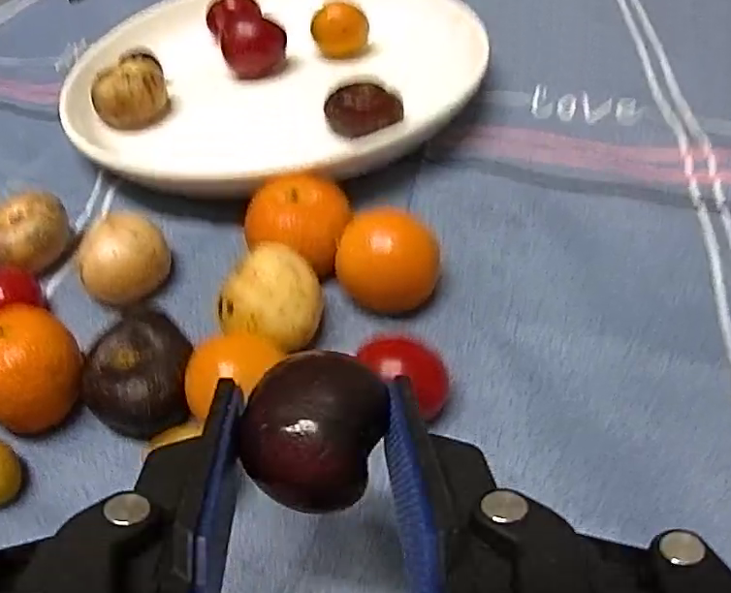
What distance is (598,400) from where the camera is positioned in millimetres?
197

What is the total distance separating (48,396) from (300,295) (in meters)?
0.096

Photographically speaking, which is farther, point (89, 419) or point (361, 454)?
point (89, 419)

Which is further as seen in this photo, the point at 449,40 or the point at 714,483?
the point at 449,40

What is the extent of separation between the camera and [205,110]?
32.9 cm

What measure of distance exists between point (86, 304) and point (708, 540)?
0.255 m

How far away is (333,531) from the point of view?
17.2cm

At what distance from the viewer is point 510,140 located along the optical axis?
0.975ft

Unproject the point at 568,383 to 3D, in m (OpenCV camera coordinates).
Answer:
(0.072, 0.031, 0.202)

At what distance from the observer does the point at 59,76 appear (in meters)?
0.386

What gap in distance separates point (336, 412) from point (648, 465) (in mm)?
129

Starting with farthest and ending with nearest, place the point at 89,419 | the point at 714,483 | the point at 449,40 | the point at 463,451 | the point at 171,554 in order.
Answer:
1. the point at 449,40
2. the point at 89,419
3. the point at 714,483
4. the point at 463,451
5. the point at 171,554

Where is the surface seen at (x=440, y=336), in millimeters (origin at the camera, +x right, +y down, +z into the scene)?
(28, 15, 219)

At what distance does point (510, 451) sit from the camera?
0.612 feet

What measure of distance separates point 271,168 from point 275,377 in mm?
147

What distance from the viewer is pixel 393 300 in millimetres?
218

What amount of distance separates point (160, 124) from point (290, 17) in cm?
14.3

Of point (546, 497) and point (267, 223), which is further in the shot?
point (267, 223)

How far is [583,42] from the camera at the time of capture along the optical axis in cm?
36.4

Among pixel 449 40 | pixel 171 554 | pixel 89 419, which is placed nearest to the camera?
pixel 171 554

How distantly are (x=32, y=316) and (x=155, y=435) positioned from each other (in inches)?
2.46

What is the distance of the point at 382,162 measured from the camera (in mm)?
267

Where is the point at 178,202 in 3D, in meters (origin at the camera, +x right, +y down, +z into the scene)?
(-0.091, -0.046, 0.279)
